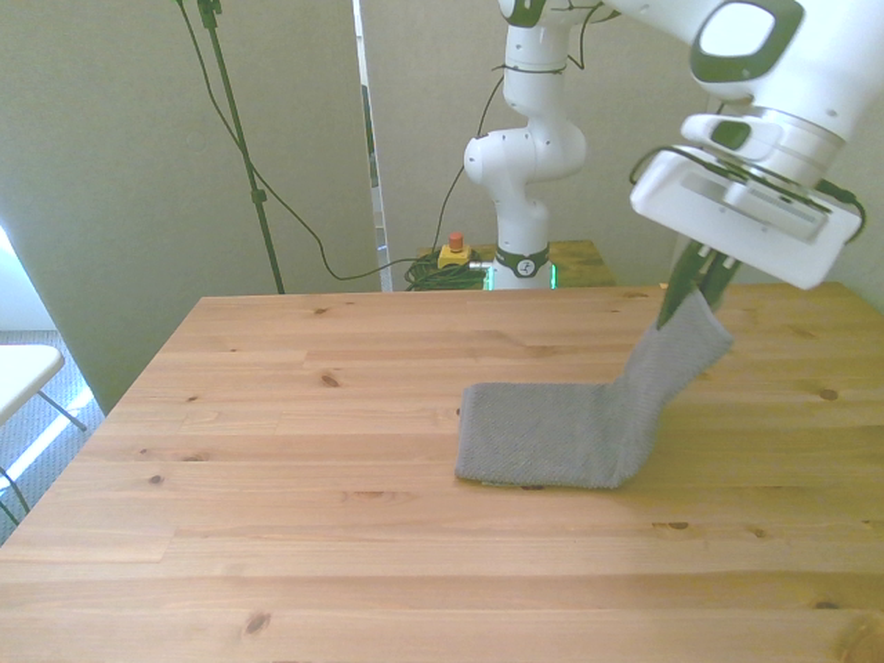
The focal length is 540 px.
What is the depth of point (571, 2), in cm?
78.8
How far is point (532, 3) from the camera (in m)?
0.775
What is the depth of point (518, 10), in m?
0.786
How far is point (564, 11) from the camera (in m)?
0.800
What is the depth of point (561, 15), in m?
0.808
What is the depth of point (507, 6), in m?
0.793
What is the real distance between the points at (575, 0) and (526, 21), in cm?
7.3
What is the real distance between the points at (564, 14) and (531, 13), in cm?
5.5
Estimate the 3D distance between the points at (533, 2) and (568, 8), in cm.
6.0
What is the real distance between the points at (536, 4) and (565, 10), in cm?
5.1
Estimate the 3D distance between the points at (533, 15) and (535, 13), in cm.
0.5
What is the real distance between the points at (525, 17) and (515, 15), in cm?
1.4
